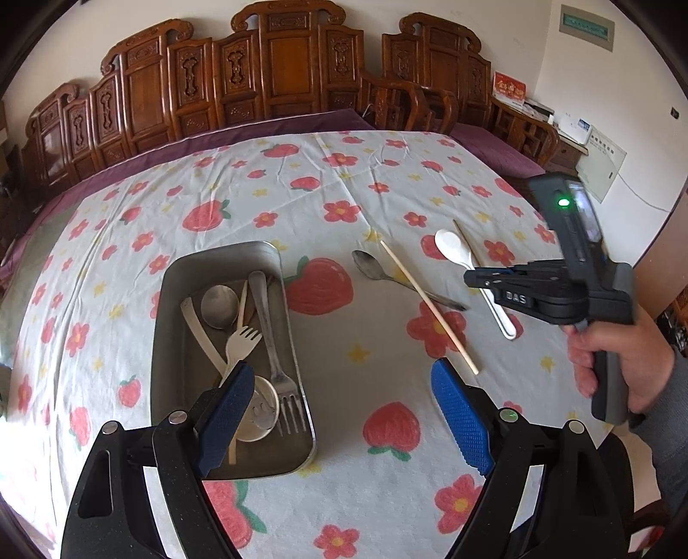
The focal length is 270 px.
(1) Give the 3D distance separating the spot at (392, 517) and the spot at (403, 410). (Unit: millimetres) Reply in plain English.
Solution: Straight-line distance, the spot at (392, 517) to the spot at (403, 410): 99 millimetres.
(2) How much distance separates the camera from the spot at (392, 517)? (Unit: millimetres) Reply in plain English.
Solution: Looking through the camera, the spot at (392, 517) is about 152 millimetres away.
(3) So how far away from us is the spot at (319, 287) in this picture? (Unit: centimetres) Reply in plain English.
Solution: From the viewpoint of this photo, the spot at (319, 287) is 28.5 centimetres away.
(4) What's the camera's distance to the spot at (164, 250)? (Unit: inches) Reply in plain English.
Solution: The distance between the lens and the spot at (164, 250) is 12.2 inches.
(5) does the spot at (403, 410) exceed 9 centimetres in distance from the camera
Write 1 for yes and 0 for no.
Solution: 1
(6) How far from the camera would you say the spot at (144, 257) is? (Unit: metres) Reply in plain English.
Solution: The estimated depth of the spot at (144, 257) from the camera is 0.302 metres.
